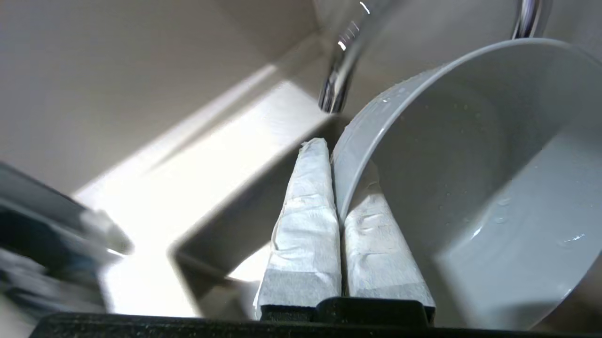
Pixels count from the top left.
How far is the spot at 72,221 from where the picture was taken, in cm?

about 55.6 cm

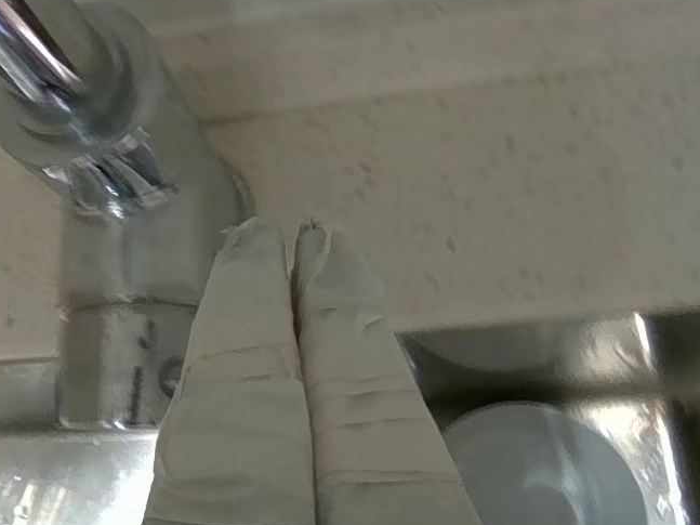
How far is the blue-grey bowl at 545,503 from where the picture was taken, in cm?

about 42.8 cm

